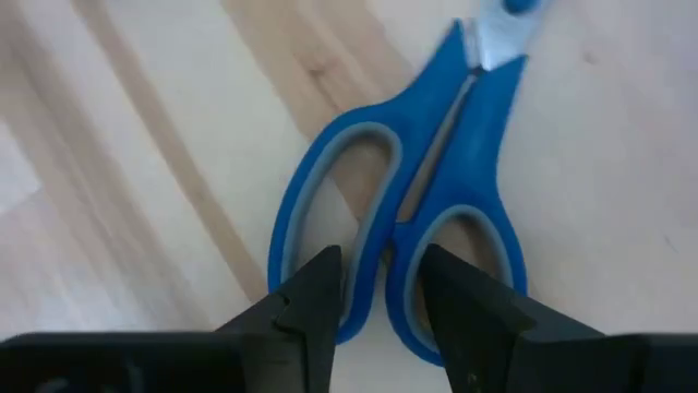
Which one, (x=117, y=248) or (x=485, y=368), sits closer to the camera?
(x=485, y=368)

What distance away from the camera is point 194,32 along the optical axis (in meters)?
0.102

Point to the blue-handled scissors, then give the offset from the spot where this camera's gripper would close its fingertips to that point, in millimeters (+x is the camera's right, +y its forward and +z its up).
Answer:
(420, 207), offset (8, -13, 16)

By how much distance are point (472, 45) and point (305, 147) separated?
53 millimetres

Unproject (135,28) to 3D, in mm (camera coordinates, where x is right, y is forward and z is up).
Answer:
(-63, 103, 50)

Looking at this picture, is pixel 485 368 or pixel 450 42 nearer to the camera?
pixel 485 368

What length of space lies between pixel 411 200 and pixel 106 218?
9.1 centimetres

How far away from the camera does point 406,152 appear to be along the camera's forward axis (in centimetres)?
9.4

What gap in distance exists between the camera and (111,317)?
0.108 m

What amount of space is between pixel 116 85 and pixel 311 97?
0.193ft

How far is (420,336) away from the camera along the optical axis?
0.096 m

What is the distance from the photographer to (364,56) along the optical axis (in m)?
0.098

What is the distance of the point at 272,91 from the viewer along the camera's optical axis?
0.330 ft

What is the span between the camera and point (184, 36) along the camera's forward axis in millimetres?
102

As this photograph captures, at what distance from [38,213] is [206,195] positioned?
0.054 m

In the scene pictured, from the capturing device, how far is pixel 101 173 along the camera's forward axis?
0.348 feet

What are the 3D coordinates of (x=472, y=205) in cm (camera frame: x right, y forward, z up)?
(3.3, 9.5, -0.2)
